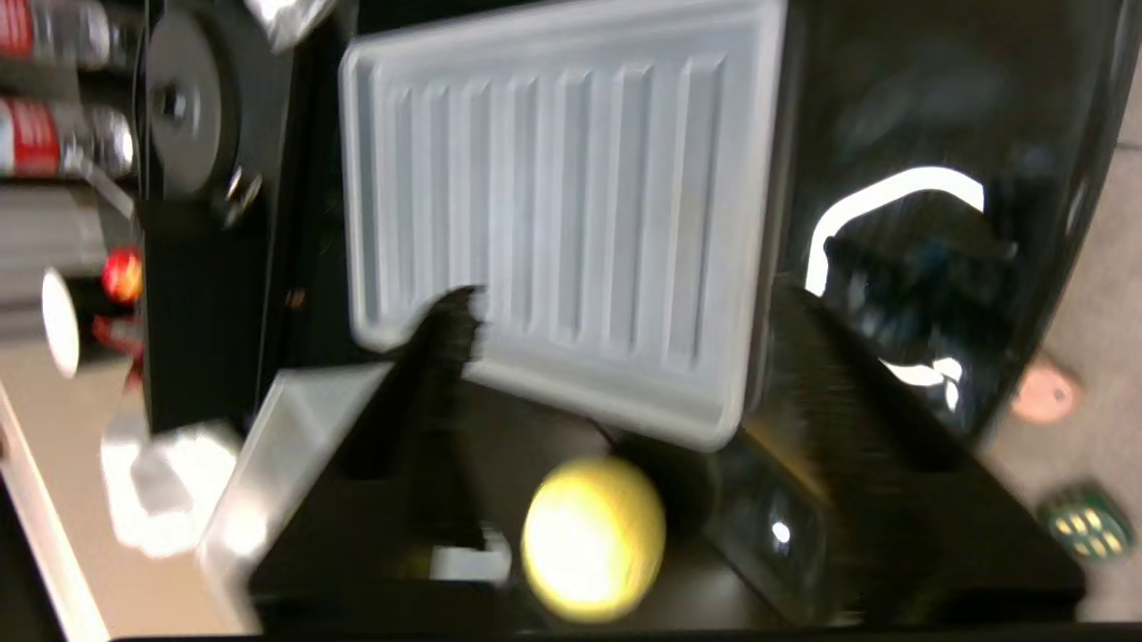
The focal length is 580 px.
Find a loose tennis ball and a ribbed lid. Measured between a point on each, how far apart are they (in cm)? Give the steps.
Loose tennis ball: pixel (593, 535), depth ≈ 24.8 cm
Ribbed lid: pixel (553, 214), depth ≈ 30.0 cm
Gap in the image plane ≈ 15.0 cm
Depth gap = 30.0 - 24.8 = 5.2 cm
Total distance = sqrt(gap in the image plane^2 + depth gap^2) = sqrt(15.0^2 + 5.2^2) = 15.9 cm
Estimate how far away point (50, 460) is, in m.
1.26
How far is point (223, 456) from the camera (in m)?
0.54
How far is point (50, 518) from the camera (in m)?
1.20
